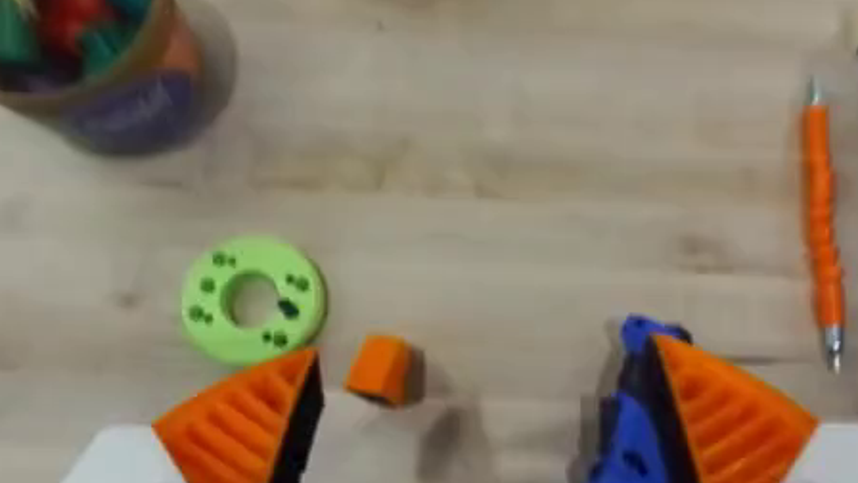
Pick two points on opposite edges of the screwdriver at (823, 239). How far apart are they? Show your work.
True span ≈ 20.6 cm
Edges: (810, 81), (834, 370)
Apparent span = sqrt((834 - 810)^2 + (370 - 81)^2) = 290 px
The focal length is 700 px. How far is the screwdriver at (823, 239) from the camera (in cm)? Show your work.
Distance from the camera = focal length * true span / apparent span = 700 * 20.6 / 290 = 49.7 cm
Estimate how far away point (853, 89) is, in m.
0.496
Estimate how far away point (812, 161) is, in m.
0.472
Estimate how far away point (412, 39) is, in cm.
51.0
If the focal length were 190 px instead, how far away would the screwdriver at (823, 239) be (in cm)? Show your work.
Distance from the camera = focal length * true span / apparent span = 190 * 20.6 / 290 = 13.5 cm
